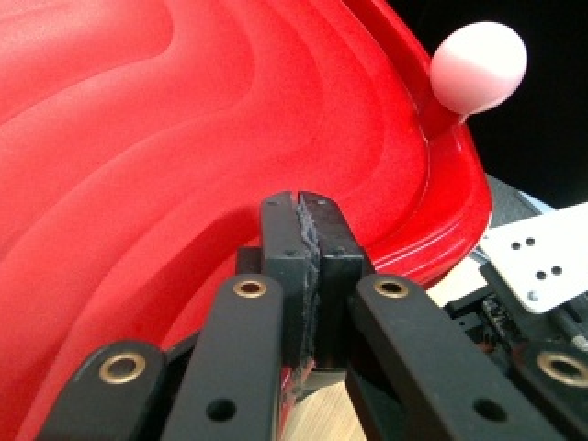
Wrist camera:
Measured from the camera, the point at (344,361) is 0.086 m away.
Looking at the point at (265,127) and the point at (473,410), what sits nearer the lens is the point at (473,410).
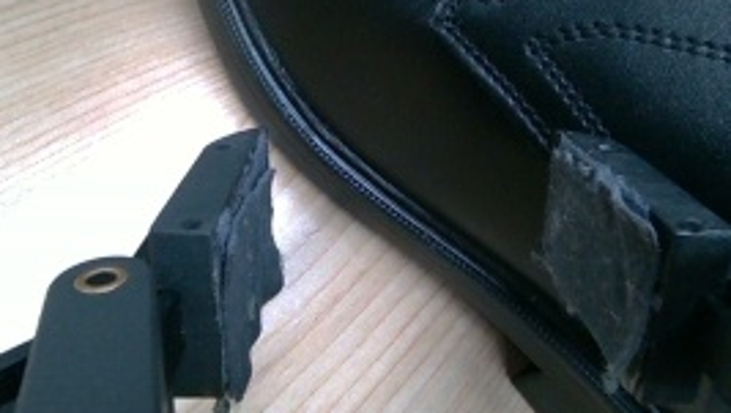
Measured from the camera, the point at (390,244) is 0.155 m away.
Looking at the point at (442,118) and the point at (313,80), what sits nearer the lens is the point at (442,118).
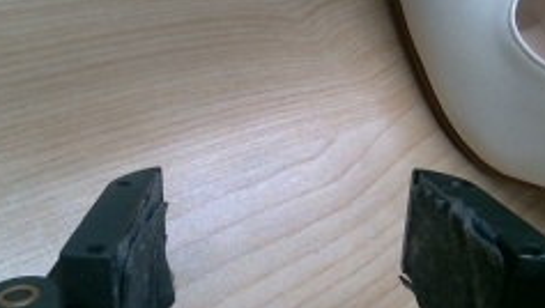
Measured from the camera, the point at (10,187) is 0.123 m away.
Looking at the point at (458,265) and the point at (152,88), what sits nearer the lens is the point at (458,265).
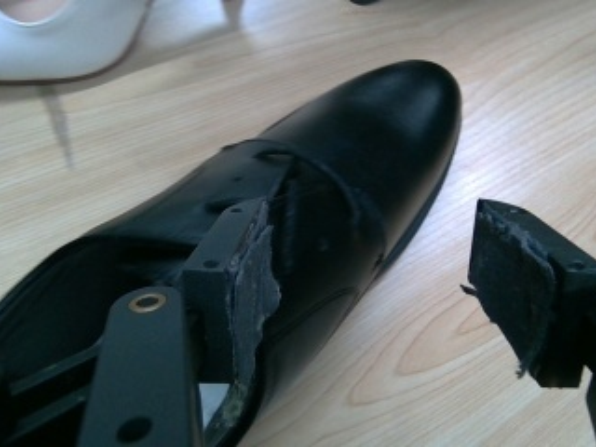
Measured from the camera, the point at (43,226) is 0.223 m away.
Looking at the point at (401,349) and the point at (297,75), what sits nearer the lens is the point at (401,349).
